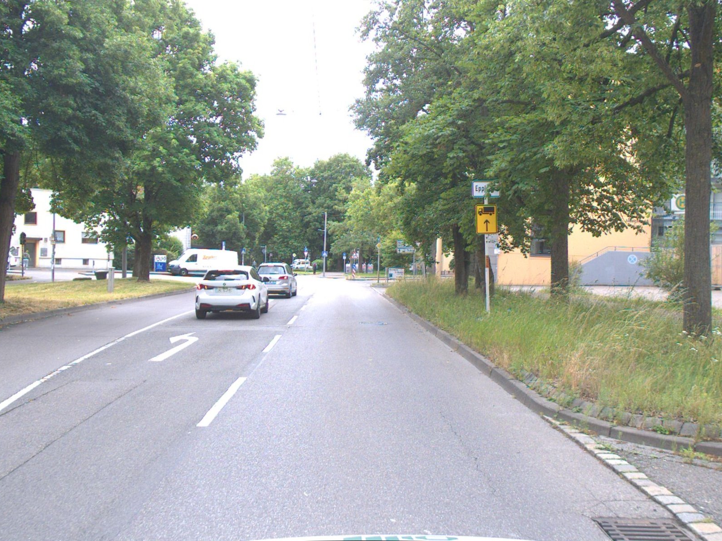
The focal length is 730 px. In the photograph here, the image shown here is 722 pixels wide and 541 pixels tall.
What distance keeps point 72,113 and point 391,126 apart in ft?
33.7

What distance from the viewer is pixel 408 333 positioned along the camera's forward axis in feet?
55.4

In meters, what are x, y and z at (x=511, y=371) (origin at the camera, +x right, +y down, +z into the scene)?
(2.06, 1.32, 10.02)

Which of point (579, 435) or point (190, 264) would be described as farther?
point (190, 264)

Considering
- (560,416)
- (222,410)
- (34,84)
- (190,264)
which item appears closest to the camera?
(560,416)

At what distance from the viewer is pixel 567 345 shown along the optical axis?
920 cm

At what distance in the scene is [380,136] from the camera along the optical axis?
24371 mm

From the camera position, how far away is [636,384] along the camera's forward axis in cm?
715

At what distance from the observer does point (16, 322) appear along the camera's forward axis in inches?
728

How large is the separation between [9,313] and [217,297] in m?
5.44

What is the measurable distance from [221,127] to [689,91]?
113 feet

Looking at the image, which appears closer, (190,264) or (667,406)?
(667,406)

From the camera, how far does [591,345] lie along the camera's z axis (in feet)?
28.6

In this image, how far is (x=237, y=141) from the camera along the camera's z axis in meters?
40.6

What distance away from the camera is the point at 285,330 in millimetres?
17388

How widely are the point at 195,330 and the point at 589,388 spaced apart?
11.7m

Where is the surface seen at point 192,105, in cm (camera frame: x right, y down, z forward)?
(-825, -775, 3578)

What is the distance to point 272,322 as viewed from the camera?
19.5 meters

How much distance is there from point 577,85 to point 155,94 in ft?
43.7

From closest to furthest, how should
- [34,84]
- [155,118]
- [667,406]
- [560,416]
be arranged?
[667,406] < [560,416] < [34,84] < [155,118]

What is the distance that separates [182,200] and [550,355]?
31.3 m

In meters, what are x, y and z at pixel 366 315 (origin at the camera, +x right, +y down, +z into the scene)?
(0.18, 1.34, 22.79)

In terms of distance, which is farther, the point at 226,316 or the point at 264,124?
the point at 264,124
